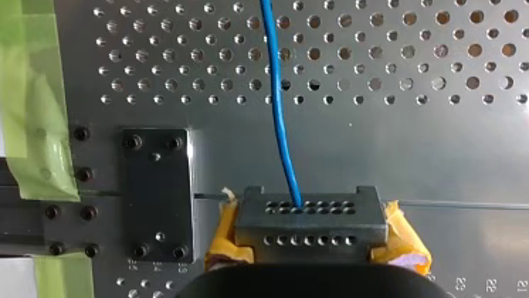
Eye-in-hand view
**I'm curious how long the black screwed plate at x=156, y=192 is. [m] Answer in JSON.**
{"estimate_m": 0.098}

